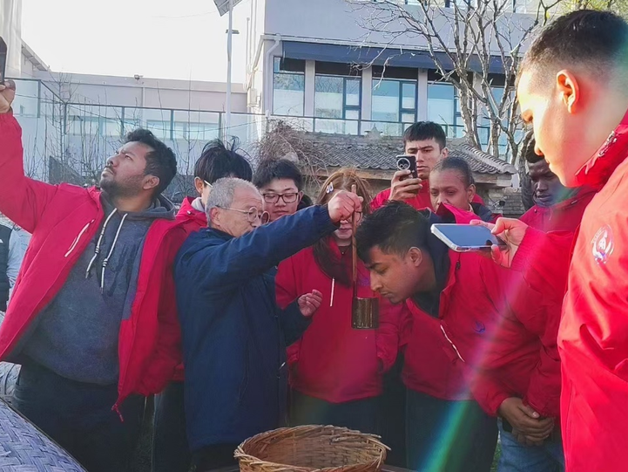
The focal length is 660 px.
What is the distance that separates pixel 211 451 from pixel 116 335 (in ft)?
2.49

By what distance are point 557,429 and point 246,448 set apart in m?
1.39

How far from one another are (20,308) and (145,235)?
2.21ft

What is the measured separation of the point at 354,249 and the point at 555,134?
1562 mm

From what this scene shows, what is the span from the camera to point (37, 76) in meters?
30.8

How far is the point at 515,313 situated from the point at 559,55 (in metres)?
1.27

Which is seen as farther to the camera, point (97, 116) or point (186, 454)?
point (97, 116)

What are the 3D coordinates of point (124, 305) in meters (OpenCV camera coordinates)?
(-0.91, 0.33, 3.17)

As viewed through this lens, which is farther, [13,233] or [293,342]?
[13,233]

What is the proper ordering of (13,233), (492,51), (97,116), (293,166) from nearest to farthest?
(293,166), (13,233), (97,116), (492,51)

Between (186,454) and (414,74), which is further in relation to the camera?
(414,74)

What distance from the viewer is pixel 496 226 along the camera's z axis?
89.8 inches

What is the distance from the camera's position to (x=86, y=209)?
10.9ft

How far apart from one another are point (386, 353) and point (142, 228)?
144 centimetres

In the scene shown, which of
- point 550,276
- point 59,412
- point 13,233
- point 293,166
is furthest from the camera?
point 13,233

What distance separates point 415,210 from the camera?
3.18 m

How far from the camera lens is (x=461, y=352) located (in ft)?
9.43

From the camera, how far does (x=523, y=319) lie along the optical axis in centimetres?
259

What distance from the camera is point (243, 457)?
2087 mm

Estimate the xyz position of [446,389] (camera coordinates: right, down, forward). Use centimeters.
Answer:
(68, 78, 332)

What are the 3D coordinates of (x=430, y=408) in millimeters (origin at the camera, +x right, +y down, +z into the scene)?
(605, 893, 3377)

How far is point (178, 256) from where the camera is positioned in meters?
3.22

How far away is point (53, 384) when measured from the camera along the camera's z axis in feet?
10.2
